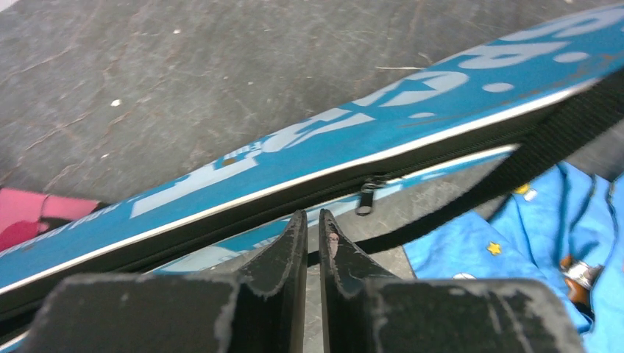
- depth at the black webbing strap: 15.5 cm.
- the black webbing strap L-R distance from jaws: Right 13.7 cm.
